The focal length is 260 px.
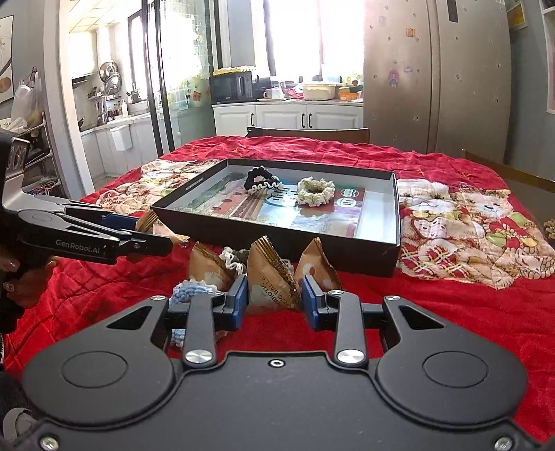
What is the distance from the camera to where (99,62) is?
2718 millimetres

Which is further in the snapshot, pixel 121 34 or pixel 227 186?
pixel 121 34

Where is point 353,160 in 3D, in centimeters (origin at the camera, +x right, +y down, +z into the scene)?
(17.7, -13.2, 56.0)

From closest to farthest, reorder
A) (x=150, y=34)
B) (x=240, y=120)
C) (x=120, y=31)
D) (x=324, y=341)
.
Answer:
(x=324, y=341) < (x=150, y=34) < (x=240, y=120) < (x=120, y=31)

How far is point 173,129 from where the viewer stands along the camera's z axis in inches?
79.25

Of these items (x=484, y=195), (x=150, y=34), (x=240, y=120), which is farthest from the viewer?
(x=240, y=120)

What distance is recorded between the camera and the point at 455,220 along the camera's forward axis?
318mm

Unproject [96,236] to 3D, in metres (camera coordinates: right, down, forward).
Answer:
(-0.126, 0.013, 0.149)

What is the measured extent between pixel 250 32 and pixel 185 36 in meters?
0.629

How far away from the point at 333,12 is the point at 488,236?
2.326m

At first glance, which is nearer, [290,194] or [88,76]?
[290,194]

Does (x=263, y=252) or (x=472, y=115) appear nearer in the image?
(x=263, y=252)

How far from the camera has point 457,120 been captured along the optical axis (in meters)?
1.096

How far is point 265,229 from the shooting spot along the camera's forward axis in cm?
27.3

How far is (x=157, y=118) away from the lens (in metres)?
1.792

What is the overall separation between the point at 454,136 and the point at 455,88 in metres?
0.272

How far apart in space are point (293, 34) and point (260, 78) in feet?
1.923

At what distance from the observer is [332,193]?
0.378 m

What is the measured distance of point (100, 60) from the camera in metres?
2.694

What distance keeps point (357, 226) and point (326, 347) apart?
0.179m

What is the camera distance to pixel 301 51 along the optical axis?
202.9cm

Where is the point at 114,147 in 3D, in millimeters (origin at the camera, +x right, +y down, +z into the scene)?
(-2104, -917, 2817)

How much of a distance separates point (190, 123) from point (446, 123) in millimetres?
1986
